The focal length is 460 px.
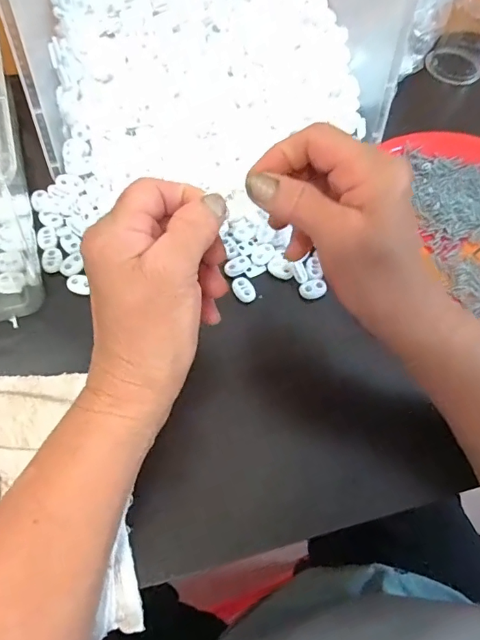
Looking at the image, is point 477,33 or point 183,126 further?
point 477,33

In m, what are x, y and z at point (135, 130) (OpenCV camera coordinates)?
(-0.090, -0.165, 0.403)

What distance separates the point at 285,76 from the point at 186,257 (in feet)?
0.94

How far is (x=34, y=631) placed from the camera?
0.20 m

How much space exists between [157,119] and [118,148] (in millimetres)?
43

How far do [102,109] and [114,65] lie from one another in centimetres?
3.9

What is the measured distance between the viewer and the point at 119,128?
0.40m

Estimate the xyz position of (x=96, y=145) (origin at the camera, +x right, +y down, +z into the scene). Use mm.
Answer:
(-123, -150, 400)

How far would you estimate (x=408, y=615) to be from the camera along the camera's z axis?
12.33 inches

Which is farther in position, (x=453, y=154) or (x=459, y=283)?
(x=453, y=154)

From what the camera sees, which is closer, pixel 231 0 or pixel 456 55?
pixel 231 0

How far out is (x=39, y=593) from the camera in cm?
20.0

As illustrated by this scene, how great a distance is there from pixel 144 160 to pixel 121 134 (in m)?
0.03

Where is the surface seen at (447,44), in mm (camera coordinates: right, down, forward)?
(242, -320, 540)

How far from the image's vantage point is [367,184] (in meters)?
0.23

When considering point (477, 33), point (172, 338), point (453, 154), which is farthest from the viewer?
point (477, 33)

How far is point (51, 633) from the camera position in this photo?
0.20m

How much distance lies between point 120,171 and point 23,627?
0.33 metres

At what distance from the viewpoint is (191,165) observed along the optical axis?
40.0 centimetres

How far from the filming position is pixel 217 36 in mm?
414

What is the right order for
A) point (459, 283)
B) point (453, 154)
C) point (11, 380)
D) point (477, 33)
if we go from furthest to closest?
point (477, 33) → point (453, 154) → point (459, 283) → point (11, 380)

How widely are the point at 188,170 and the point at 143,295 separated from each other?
21.7 centimetres

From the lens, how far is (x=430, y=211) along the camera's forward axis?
42.2cm
